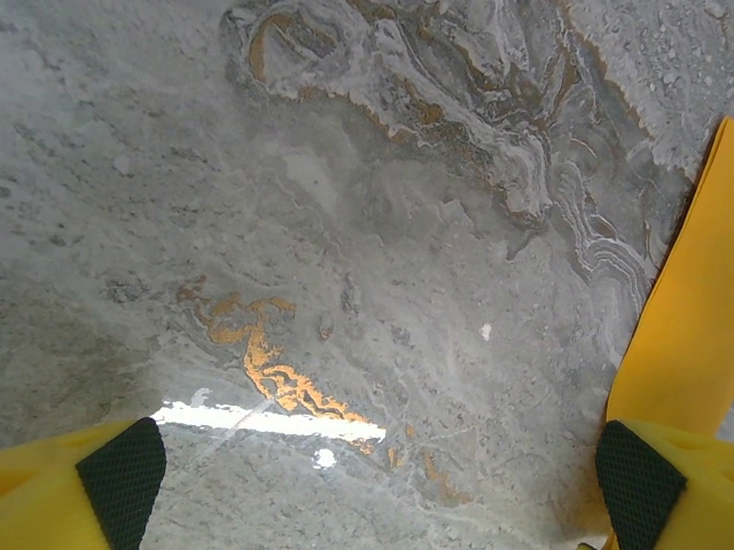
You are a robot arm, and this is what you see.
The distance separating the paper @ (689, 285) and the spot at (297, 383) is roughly 17 cm.
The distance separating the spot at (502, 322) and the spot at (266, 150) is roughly 9 cm.
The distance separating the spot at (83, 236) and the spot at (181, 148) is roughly 3 cm.
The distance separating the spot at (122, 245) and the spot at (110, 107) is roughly 3 cm.
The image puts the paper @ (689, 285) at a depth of 19 cm.
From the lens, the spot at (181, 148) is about 9 cm away.
